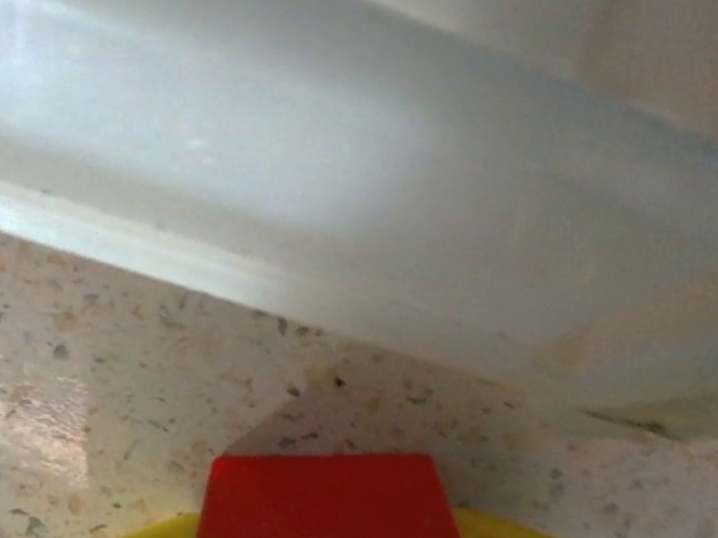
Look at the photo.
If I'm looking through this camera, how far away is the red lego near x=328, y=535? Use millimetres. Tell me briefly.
71 mm from the camera.
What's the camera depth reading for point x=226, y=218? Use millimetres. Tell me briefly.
That's 50 mm.
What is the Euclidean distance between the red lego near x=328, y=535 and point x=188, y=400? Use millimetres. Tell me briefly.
Approximately 27 mm.
